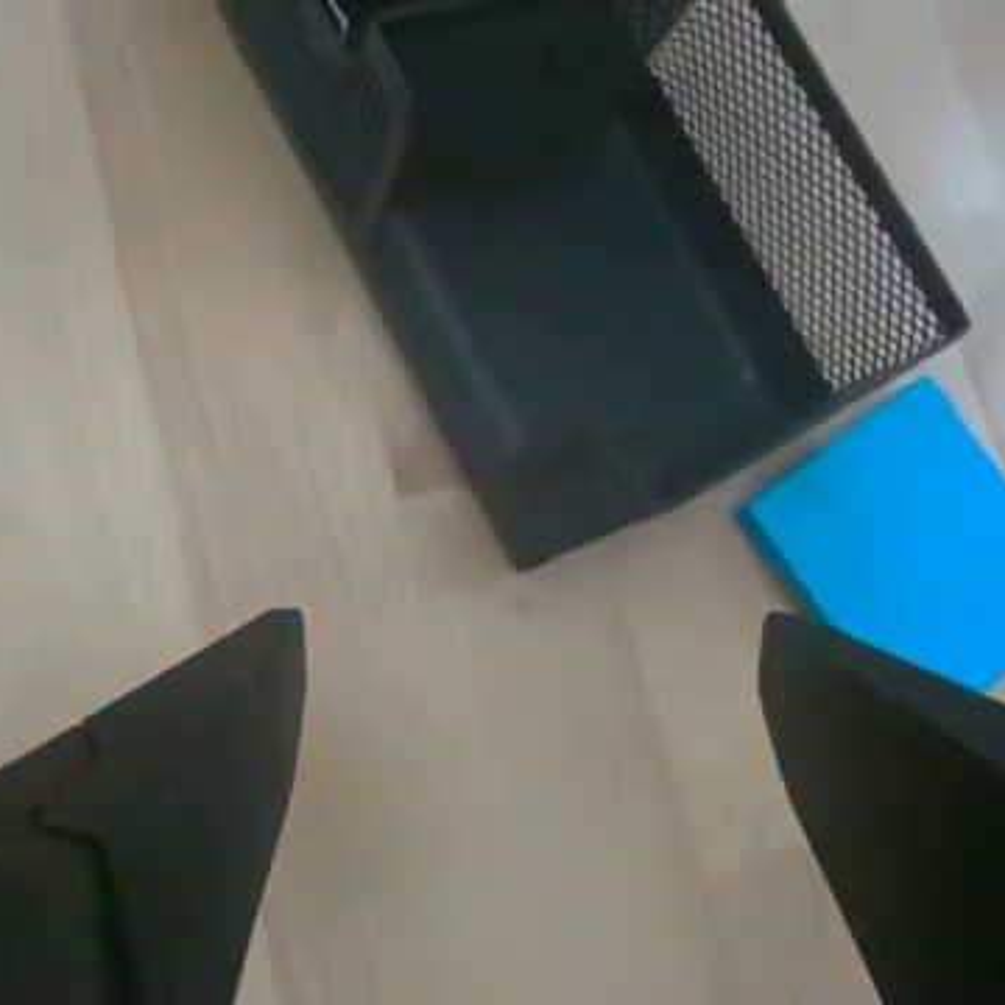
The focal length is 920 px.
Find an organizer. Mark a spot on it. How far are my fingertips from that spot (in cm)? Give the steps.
Where the fingertips would meet: at (557, 661), depth: about 10.9 cm
Organizer: at (587, 252), depth: about 23.4 cm
Forward = object depth - fingertip depth = 23.4 - 10.9 = 12.5 cm
Right of the fingertips: about 2.0 cm
Down from the fingertips: about -8.3 cm
Total distance = sqrt(forward^2 + right^2 + down^2) = sqrt(12.5^2 + 2.0^2 + (-8.3)^2) = 15.1 cm
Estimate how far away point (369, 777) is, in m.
0.184
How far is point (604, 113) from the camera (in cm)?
24.2
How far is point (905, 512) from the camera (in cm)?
23.7
